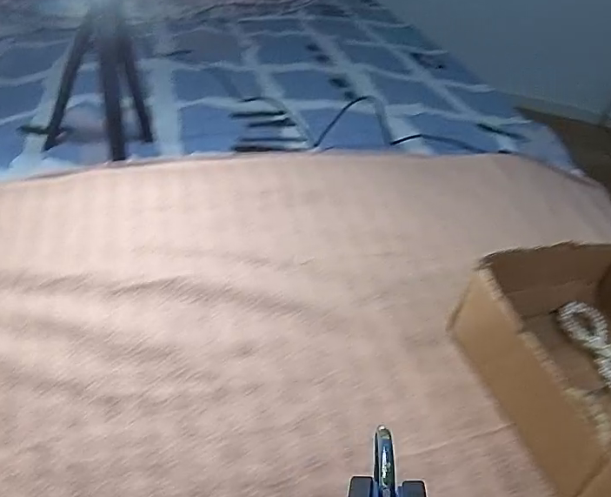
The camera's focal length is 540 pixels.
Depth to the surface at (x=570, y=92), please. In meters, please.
I'd estimate 1.872 m.
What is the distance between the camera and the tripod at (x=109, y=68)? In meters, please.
Roughly 0.446 m from the viewpoint.
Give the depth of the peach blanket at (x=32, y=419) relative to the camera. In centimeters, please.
Close to 26.4 cm.
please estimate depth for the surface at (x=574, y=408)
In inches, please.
About 9.4 in.
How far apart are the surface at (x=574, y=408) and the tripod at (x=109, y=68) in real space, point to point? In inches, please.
My estimate is 17.7 in.
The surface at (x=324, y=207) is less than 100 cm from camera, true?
yes
